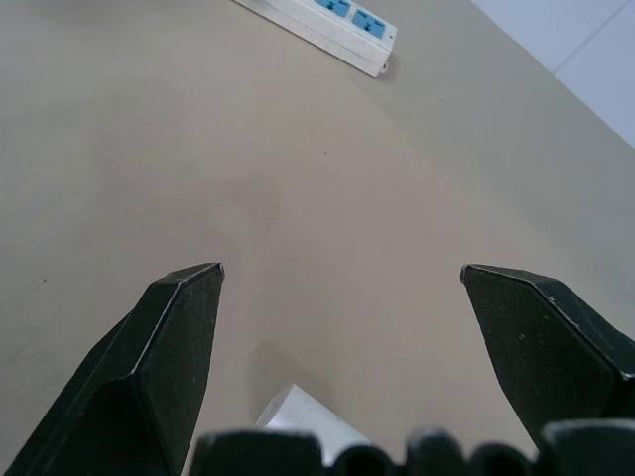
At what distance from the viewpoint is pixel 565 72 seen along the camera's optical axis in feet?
2.009

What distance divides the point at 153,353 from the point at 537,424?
7.1cm

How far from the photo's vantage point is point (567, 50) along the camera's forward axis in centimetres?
59.8

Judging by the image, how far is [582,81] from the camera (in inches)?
23.77

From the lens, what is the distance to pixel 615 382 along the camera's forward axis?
58mm

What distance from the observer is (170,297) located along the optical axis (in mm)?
72

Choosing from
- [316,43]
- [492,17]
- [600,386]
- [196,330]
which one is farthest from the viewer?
[492,17]

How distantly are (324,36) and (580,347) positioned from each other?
0.384 m

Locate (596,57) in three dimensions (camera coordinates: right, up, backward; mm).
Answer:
(426, 269, -582)

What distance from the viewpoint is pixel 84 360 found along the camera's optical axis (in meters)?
0.061

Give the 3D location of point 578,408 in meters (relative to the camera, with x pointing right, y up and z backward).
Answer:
(0.044, -0.028, -0.063)

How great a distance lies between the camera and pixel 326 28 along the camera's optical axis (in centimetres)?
37.5

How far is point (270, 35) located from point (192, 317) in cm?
37.7

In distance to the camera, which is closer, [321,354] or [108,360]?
[108,360]

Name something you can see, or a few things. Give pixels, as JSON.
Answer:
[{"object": "charger", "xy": [307, 416]}]

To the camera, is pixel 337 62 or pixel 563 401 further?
pixel 337 62

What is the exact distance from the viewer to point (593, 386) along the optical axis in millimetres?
60
